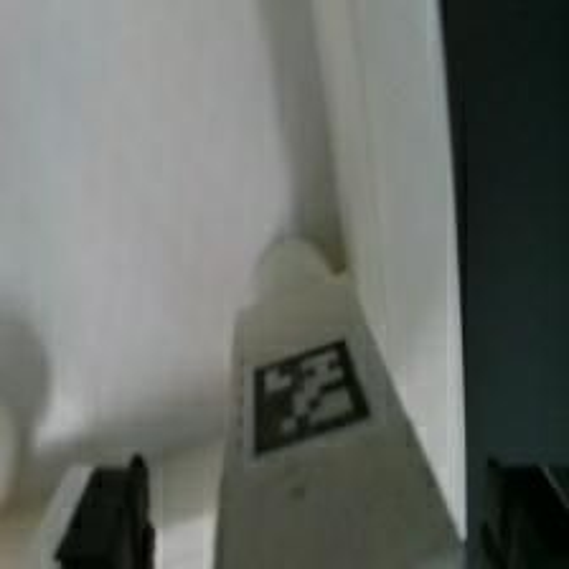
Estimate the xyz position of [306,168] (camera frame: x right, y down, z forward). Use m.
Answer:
(0.006, -0.020, 0.127)

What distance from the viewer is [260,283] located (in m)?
0.128

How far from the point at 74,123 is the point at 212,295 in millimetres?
50

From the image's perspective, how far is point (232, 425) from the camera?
0.078 meters

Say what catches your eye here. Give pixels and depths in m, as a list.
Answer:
- small white plastic block-like leg (326, 407): 0.075 m

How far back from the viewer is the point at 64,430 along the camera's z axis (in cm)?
13.7

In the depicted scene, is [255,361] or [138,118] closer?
[255,361]

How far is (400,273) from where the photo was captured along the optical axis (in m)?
0.109

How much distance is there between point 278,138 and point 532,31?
0.084 metres

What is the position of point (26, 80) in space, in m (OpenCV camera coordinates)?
(-0.076, -0.033, 0.117)

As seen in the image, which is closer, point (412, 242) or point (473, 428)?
point (412, 242)

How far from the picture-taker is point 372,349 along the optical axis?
3.31 inches

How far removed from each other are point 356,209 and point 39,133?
0.310 ft

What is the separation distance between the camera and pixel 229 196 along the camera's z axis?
0.127m

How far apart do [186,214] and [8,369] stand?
66mm

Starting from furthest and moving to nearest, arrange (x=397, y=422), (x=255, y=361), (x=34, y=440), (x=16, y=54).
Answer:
(x=34, y=440) > (x=16, y=54) > (x=255, y=361) > (x=397, y=422)

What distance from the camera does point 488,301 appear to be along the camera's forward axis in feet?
0.473

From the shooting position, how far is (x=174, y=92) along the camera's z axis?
0.121 metres
